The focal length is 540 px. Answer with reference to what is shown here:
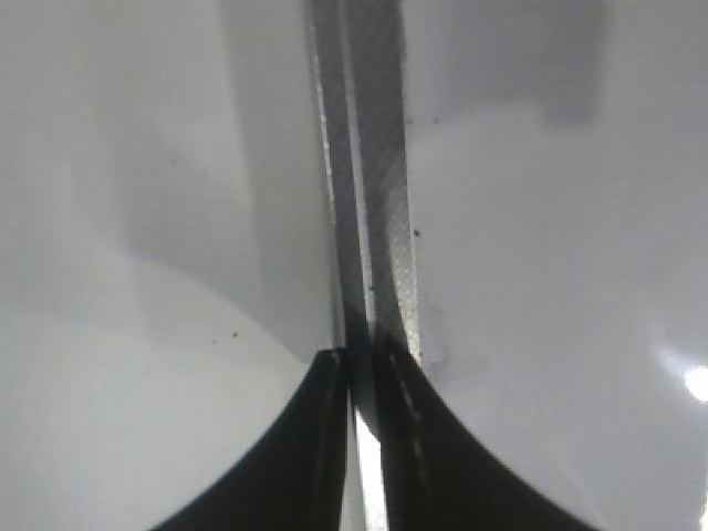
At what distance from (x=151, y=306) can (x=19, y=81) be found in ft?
0.187

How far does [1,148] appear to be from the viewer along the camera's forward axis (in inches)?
4.75

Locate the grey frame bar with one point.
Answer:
[371, 199]

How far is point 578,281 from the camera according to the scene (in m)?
0.143

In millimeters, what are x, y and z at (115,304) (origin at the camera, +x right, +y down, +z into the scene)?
(-58, 14, 133)

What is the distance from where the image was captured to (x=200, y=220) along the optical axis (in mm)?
129

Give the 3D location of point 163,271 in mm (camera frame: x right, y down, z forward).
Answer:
(-46, 6, 132)

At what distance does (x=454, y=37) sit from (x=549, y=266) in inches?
2.43

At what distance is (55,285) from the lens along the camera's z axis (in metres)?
0.130

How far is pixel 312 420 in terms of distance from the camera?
0.087 m

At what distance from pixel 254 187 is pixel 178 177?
1.7 cm

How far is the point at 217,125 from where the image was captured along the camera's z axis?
122mm

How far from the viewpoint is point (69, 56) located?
11.5 centimetres

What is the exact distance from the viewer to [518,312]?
0.144m

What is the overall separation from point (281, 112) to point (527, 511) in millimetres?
92
